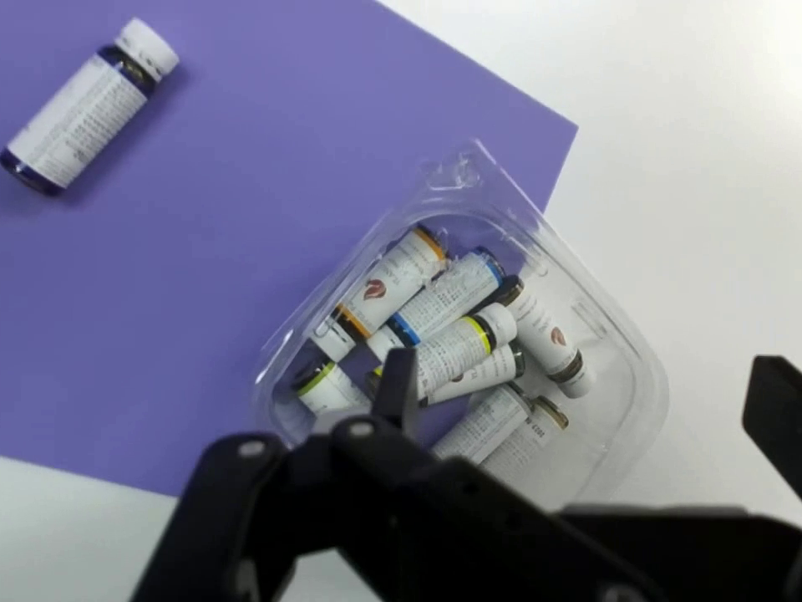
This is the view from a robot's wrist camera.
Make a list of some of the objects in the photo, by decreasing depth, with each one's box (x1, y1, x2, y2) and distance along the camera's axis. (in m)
small white labeled bottle: [480, 396, 569, 482]; 0.342 m
small white labeled bottle: [490, 275, 595, 399]; 0.330 m
small white labeled bottle: [432, 383, 531, 464]; 0.329 m
clear plastic container: [253, 142, 668, 508]; 0.328 m
small white labeled bottle: [365, 340, 525, 406]; 0.325 m
small white labeled bottle: [366, 247, 505, 362]; 0.314 m
small white labeled bottle: [311, 225, 446, 362]; 0.301 m
small white labeled bottle: [415, 304, 517, 400]; 0.298 m
small white labeled bottle: [291, 358, 370, 415]; 0.292 m

